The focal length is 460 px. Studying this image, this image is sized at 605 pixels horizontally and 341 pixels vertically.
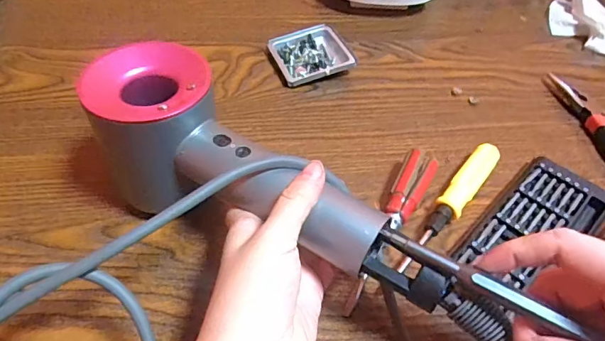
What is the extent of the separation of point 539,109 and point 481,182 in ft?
0.434

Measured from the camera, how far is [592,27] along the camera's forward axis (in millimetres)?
499

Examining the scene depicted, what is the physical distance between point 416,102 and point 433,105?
0.052 ft

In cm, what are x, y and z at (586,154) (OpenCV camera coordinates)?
(24.7, -1.4, 39.9)

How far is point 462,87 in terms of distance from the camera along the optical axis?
445 millimetres

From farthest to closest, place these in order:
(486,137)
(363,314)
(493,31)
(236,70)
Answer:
(493,31), (236,70), (486,137), (363,314)

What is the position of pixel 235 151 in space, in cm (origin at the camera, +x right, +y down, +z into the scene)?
(-3.9, -1.1, 26.4)

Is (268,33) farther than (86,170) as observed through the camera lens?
Yes

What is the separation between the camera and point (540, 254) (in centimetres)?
19.9

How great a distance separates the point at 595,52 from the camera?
496mm

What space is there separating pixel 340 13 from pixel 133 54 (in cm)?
30.1

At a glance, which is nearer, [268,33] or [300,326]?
[300,326]

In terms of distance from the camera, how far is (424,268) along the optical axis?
0.226 meters

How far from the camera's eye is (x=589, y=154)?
39.8 cm

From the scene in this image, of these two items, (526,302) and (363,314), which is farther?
(363,314)

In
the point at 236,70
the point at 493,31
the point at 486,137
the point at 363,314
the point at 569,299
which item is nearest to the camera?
the point at 569,299

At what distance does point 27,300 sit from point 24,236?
11.9 centimetres

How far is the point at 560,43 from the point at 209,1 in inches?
15.55

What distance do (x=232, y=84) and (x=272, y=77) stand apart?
0.125 feet

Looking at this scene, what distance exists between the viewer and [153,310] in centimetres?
28.2

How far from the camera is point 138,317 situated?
22.4cm

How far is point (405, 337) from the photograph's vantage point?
0.272 meters

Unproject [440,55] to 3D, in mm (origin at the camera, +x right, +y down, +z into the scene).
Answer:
(144, -120, 478)
